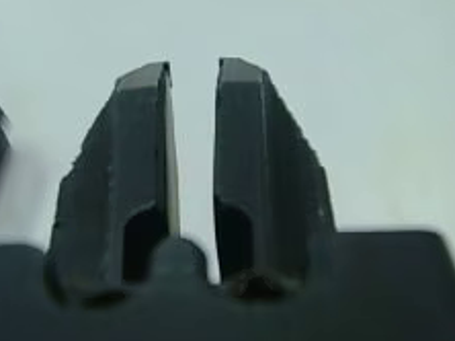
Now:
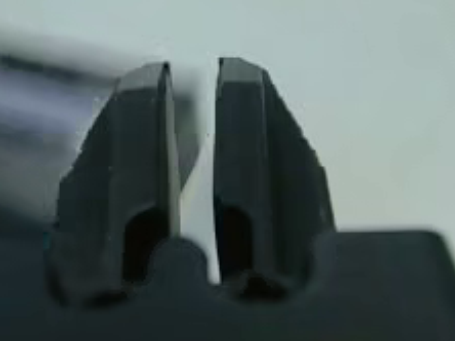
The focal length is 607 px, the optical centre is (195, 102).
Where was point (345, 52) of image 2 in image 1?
[119, 43]
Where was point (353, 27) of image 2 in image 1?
[124, 24]
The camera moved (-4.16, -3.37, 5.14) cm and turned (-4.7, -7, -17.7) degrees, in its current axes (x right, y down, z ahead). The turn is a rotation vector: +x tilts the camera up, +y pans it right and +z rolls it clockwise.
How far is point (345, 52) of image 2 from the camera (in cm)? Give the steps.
Match in image 1: (119, 43)
Lens distortion: small
Without the rotation = (119, 43) rotated by (4.7, 7, 17.7) degrees = (221, -16)
Disparity in x = 221 - 345 = -124 px
Pixels from centre = 221 - 195 = 26 px
Depth = (focal length * move right - pixels from centre * move ahead) / disparity = (607 * (-4.16) - 26 * 5.14) / (-124) = (-2525.12 - 133.64) / (-124) = -2658.76 / (-124) = 21.4 cm
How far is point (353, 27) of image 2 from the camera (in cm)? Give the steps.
Match in image 1: (124, 24)
Lens distortion: small
Without the rotation = (124, 24) rotated by (4.7, 7, 17.7) degrees = (232, -33)
Disparity in x = 232 - 353 = -121 px
Pixels from centre = 232 - 195 = 37 px
Depth = (focal length * move right - pixels from centre * move ahead) / disparity = (607 * (-4.16) - 37 * 5.14) / (-121) = (-2525.12 - 190.18) / (-121) = -2715.3 / (-121) = 22.4 cm
